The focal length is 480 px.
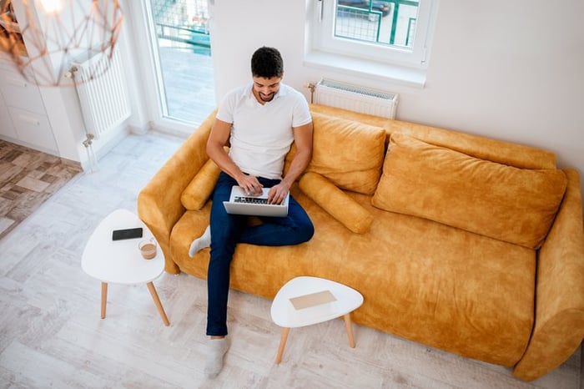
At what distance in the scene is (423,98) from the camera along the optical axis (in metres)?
2.66

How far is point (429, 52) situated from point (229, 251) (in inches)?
60.5

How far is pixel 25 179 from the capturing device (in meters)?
3.15

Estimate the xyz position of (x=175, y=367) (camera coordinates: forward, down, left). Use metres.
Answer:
(2.17, 0.79, 0.53)

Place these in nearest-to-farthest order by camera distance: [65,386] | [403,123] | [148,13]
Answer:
[65,386]
[403,123]
[148,13]

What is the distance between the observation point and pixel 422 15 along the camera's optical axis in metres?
2.55

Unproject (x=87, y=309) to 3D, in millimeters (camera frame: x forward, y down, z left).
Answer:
(2395, 575, 1027)

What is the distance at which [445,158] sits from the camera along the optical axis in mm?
2344

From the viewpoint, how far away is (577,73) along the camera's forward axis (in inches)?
89.7

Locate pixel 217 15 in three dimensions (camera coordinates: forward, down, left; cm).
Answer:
(286, -107, 45)

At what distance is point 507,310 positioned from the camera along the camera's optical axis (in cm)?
202

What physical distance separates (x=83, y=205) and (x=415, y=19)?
2.26m

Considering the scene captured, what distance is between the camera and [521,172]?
2254 millimetres

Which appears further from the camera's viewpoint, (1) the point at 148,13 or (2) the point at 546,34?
(1) the point at 148,13

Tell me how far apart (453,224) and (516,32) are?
3.17 feet

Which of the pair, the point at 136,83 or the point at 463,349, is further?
the point at 136,83

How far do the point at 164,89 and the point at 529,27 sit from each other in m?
2.43

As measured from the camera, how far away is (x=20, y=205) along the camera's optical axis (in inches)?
116

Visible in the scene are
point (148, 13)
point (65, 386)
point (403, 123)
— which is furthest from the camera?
point (148, 13)

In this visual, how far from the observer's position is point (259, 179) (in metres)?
2.47

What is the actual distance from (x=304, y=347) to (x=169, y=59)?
2.31 m

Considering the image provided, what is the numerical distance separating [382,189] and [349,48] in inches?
36.8
